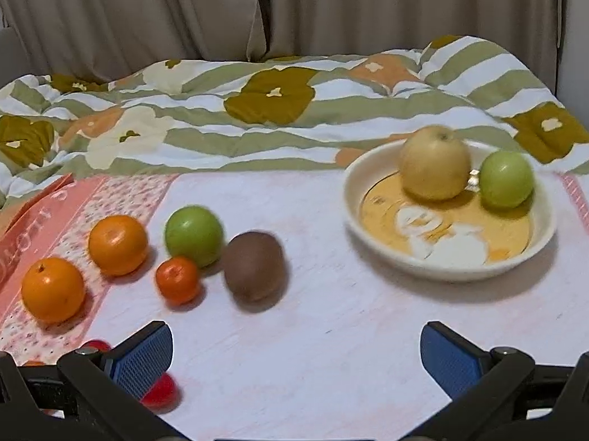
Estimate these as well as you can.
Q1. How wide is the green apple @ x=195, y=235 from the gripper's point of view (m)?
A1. 0.051 m

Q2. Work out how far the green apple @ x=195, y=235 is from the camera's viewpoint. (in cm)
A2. 33.6 cm

